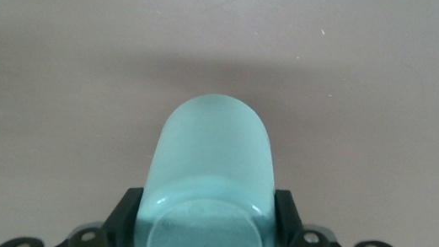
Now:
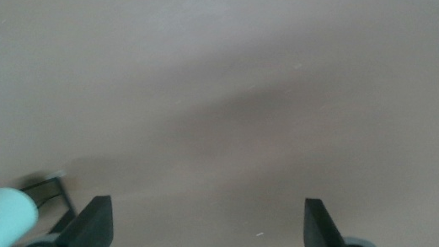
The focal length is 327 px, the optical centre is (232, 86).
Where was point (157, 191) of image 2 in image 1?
[85, 113]
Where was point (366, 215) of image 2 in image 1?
hidden
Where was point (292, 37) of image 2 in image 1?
out of view
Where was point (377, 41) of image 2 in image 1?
[426, 44]
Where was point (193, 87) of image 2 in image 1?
[185, 0]
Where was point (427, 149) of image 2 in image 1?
[422, 195]
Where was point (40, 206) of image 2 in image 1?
out of view
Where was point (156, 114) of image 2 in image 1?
[124, 14]
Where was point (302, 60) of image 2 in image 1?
[331, 26]
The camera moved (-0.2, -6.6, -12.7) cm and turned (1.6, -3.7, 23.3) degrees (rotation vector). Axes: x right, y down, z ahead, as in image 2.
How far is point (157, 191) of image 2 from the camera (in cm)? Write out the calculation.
Match in image 1: (85, 113)
Lens distortion: small
With the camera's turn undone = (85, 113) rotated by (-1.6, 3.7, -23.3) degrees = (132, 172)
Parallax in x = 132 - 157 = -25 px
Pixels from centre = 132 - 232 = -100 px
Depth = (focal length * move right - pixels from centre * move ahead) / parallax = (327 * (-0.2) - (-100) * (-12.7)) / (-25) = (-65.4 - 1270) / (-25) = -1335.4 / (-25) = 53.4 cm
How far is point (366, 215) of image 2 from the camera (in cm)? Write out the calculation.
Match in image 1: hidden, so can't triangulate
Depth by eye ~ 56.5 cm
